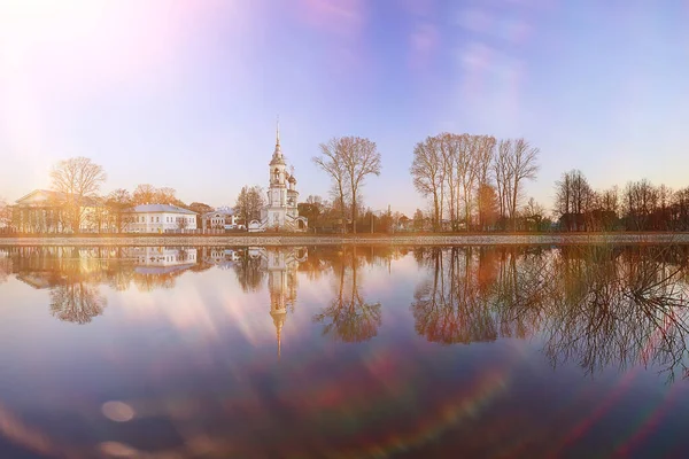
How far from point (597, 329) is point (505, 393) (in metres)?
4.16

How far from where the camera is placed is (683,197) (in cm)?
6812

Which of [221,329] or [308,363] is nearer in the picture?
[308,363]

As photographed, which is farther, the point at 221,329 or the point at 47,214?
the point at 47,214

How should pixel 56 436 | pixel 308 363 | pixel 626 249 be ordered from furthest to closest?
pixel 626 249 > pixel 308 363 > pixel 56 436

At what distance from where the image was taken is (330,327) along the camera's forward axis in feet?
32.4

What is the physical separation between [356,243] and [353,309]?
127 ft

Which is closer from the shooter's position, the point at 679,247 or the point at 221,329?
the point at 221,329

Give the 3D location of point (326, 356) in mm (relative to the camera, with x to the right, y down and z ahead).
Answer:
(-322, 2294, 7852)

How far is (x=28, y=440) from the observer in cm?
494

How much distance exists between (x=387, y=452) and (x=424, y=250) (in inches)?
1344

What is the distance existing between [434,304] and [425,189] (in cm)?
4258

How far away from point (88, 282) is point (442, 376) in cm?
1566

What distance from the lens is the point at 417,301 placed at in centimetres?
1308

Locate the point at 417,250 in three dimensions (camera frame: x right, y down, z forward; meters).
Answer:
(6.50, 1.89, 38.72)

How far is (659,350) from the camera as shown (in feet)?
26.6

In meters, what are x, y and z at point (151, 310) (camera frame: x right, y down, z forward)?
(-5.31, 2.22, 11.91)

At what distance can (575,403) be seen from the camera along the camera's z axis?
19.4 feet

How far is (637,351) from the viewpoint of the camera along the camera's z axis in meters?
8.05

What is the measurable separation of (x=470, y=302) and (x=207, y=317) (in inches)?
284

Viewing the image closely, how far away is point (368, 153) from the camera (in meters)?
53.3

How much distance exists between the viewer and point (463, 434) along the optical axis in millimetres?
5078

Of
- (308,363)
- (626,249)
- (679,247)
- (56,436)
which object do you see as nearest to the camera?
(56,436)
